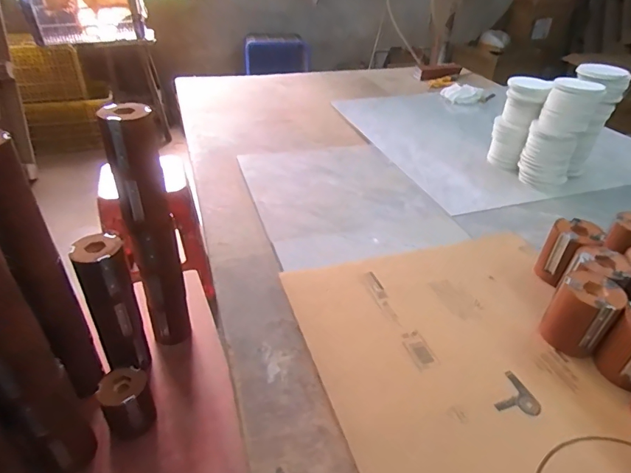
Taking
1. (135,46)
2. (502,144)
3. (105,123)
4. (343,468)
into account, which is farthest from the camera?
(135,46)

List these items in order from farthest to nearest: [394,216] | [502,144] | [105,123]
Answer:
[502,144] > [394,216] > [105,123]

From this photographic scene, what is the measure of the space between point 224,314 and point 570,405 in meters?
0.502

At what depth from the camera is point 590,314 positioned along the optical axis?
566mm

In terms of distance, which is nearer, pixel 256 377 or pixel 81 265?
pixel 256 377

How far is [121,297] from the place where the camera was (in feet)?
2.370

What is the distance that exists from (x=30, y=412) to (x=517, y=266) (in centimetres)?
81.2

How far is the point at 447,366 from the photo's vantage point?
1.917 ft

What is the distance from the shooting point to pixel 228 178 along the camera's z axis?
103.1cm

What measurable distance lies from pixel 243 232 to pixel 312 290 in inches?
9.38

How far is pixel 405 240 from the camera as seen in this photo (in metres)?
0.825

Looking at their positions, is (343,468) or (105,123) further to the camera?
(105,123)

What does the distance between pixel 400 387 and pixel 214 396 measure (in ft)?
1.302

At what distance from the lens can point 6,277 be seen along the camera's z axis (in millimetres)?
473

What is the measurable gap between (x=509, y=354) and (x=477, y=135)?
81.6 cm

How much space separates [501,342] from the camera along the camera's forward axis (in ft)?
2.051

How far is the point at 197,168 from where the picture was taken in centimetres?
105.2

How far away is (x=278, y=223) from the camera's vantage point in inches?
34.10

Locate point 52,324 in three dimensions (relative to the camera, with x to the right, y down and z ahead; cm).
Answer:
(-45.2, 15.1, 72.0)

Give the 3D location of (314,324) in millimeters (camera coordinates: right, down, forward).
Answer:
(-2, 130, 621)

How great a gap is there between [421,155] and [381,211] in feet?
1.048

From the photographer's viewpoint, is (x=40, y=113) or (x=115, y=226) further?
(x=40, y=113)

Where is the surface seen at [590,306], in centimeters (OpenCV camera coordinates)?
(36.9, 9.4, 56.3)
